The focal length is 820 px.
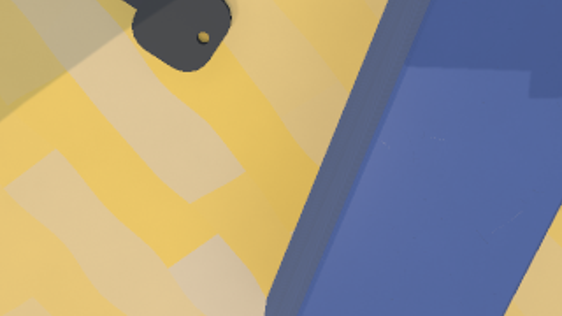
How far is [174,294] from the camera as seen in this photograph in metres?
0.29

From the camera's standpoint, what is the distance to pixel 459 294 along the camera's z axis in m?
0.20

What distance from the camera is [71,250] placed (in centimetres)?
28.7

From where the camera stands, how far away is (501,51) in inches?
7.19

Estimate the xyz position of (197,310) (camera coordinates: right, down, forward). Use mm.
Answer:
(-29, 53, 293)

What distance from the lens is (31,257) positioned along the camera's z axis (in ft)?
0.95

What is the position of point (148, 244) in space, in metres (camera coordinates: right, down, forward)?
(-0.046, 0.030, 0.285)

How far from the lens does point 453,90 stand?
186 mm

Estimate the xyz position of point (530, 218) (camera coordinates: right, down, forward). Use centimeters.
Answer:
(6.0, 1.4, 19.7)

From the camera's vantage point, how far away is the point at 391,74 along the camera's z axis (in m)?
0.20

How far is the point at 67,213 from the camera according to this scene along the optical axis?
28.2cm

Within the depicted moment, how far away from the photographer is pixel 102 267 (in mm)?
289
